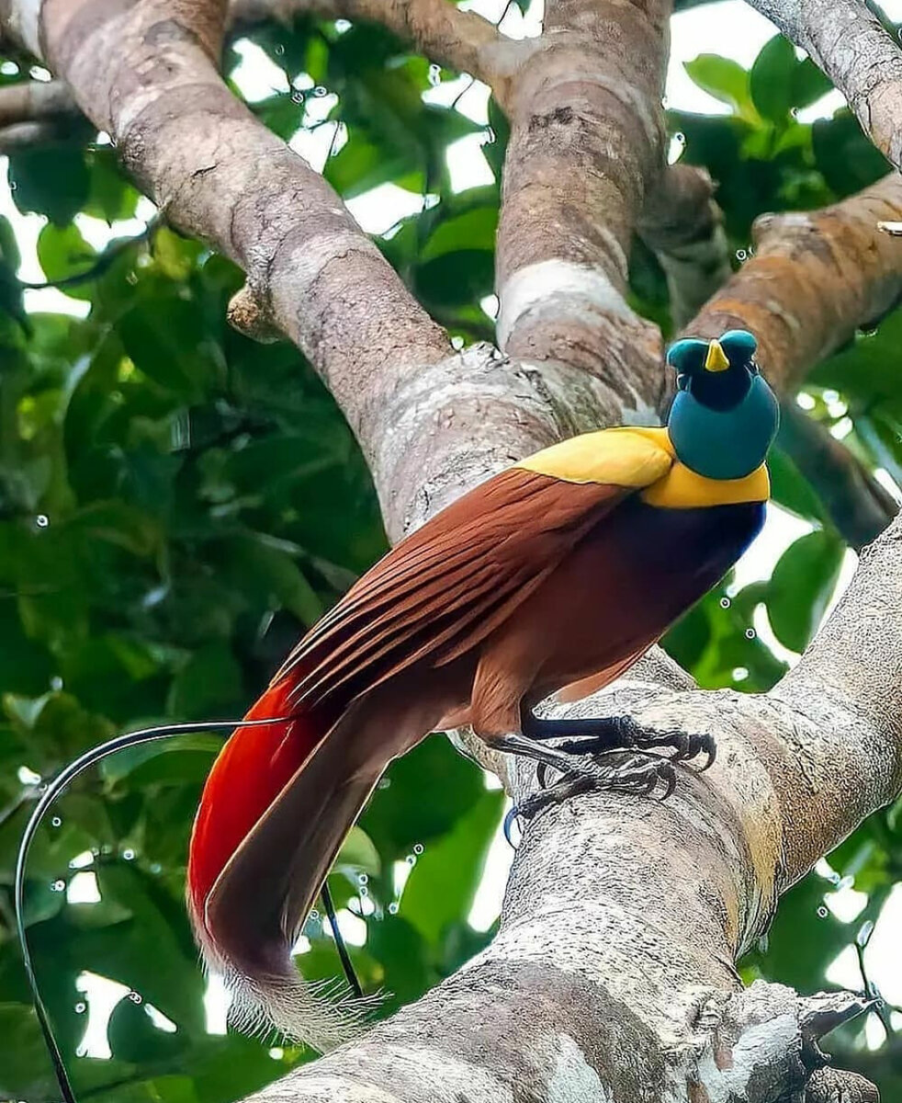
Measured from the camera, the red bird of paradise @ 474,655 is 34in away.
The spot at 619,863 is at a depth of 30in.
The camera is separated from the spot at 880,648 by 37in.
The estimated depth of the spot at 624,774 from the camera is 32in.
